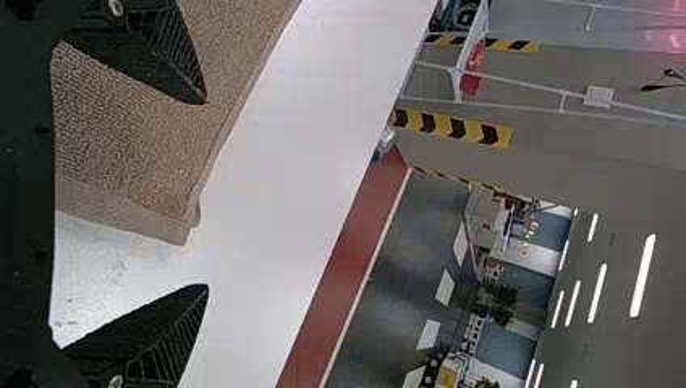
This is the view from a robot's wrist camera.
(1) Give the depth of the point at 196,178 relative to the camera. A rough figure will do.
Solution: 0.2 m
(2) Depth to the point at 647,215, please. A rough figure will do.
Solution: 2.1 m
(3) I wonder if the point at 465,60 is further away from the camera than the point at 146,143. Return a boolean.
Solution: true
(4) farther from camera: the point at 326,296 or the point at 343,215?
Solution: the point at 326,296
(5) How far off is the point at 342,345 from whoever took this picture? A rough figure will do.
Solution: 3.0 m
